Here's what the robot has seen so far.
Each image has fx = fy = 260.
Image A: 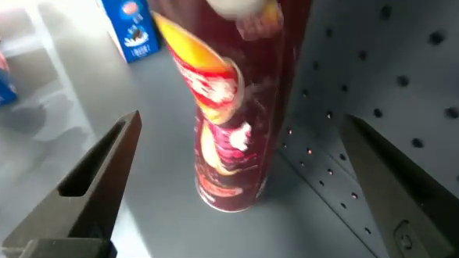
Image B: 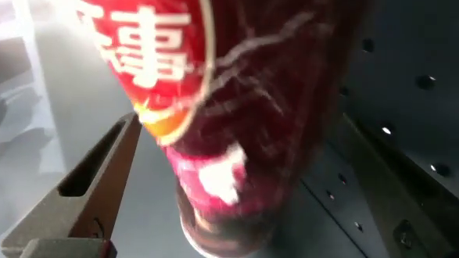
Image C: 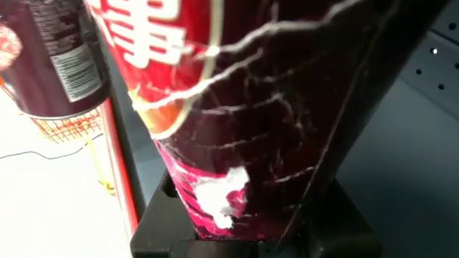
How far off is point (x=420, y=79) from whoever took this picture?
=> 23.3 cm
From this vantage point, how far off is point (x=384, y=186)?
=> 20.1 cm
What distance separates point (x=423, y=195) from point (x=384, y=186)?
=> 2.7 cm
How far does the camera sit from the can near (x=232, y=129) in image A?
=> 12.9 cm
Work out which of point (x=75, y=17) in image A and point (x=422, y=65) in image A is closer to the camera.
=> point (x=422, y=65) in image A
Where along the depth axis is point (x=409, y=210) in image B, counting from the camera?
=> 7.6 cm
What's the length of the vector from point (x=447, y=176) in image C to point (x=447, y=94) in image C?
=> 7.1 cm
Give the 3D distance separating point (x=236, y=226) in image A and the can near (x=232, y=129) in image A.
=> 12.8 cm
